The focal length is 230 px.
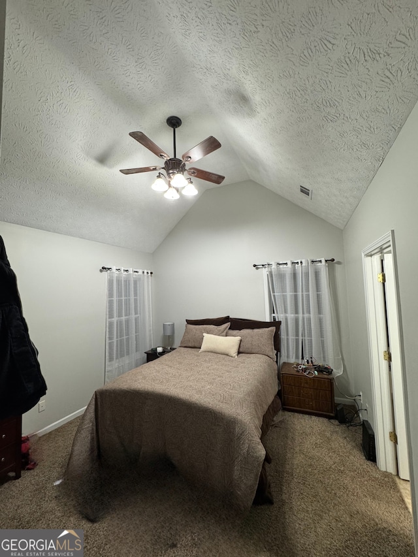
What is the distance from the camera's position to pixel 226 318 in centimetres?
371

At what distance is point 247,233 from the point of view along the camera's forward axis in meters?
3.82

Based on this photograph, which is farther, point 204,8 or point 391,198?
point 391,198

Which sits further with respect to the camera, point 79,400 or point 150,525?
point 79,400

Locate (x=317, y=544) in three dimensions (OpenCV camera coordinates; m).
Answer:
(0.66, 1.61, 1.40)

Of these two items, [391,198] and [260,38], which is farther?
[391,198]

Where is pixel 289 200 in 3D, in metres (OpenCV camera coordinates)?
(1.23, -1.19, 3.54)

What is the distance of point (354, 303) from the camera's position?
2.74 m

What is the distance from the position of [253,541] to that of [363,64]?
8.65 feet

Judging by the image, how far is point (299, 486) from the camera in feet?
5.91

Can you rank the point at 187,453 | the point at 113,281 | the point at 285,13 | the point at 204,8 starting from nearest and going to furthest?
the point at 285,13
the point at 204,8
the point at 187,453
the point at 113,281

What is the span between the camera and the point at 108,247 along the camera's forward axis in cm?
367

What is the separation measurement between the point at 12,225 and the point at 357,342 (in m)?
4.05

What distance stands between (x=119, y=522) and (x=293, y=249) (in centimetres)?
343

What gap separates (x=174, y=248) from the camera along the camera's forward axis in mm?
4402

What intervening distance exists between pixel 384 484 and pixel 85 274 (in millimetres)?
3818

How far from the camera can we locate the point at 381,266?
205 cm

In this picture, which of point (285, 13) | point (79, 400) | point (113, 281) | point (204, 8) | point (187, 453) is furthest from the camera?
point (113, 281)

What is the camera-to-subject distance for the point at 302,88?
1297 millimetres

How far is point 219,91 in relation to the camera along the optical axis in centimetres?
176

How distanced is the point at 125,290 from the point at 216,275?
1560 millimetres

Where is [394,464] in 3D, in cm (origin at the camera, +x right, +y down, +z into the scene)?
(155, 155, 192)

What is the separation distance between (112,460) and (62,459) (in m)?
0.57
